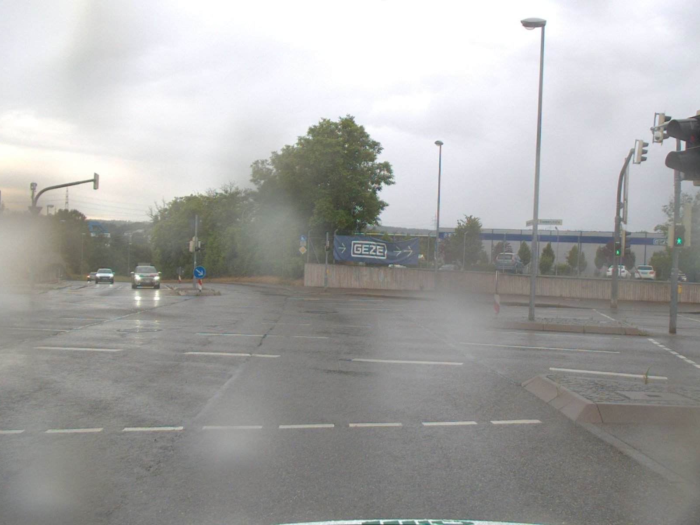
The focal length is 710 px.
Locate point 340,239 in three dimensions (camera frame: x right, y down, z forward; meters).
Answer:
(-0.63, -1.39, 45.03)

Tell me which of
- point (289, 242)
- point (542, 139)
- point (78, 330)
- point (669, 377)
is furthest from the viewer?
point (289, 242)

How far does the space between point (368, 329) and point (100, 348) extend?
647 cm

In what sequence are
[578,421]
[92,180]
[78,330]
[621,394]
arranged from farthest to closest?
[92,180]
[78,330]
[621,394]
[578,421]

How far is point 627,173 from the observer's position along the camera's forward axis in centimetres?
3033

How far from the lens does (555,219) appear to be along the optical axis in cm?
1936

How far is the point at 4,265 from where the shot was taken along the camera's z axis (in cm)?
6189

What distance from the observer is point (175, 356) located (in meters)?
11.9

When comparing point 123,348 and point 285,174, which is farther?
point 285,174

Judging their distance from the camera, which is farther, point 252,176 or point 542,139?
point 252,176

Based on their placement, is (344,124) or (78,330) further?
(344,124)

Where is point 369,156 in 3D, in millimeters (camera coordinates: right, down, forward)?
(1484, -7605, 53249)

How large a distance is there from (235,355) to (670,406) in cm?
718

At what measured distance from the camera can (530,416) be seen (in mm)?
7249

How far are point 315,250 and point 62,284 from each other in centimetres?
1984

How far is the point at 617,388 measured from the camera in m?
8.18

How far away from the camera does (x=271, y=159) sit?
59792mm

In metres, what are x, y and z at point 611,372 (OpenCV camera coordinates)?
(3.91, 1.57, 10.43)

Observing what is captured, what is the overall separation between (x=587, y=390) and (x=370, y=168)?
4285cm

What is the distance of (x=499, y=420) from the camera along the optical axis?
7017 millimetres

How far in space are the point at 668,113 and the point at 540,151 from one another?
13.6m

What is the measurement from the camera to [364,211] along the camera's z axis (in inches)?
1931

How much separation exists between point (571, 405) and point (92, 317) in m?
16.4
